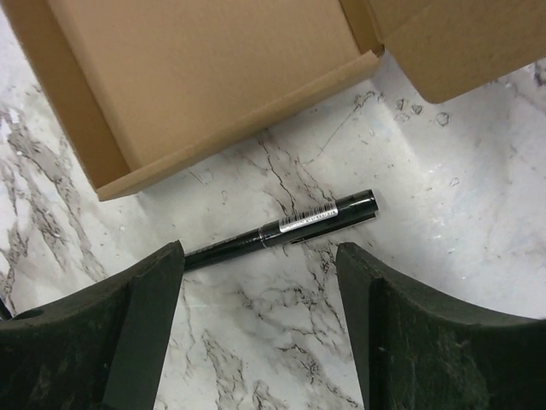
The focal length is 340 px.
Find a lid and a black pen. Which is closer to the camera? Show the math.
Lid: pixel (452, 46), depth: about 9.4 cm
Black pen: pixel (357, 208), depth: about 15.1 cm
Compare the depths: 9.4 < 15.1
Closer to the camera: lid
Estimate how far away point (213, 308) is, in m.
0.185
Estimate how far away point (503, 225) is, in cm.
15.0
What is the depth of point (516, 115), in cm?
14.1
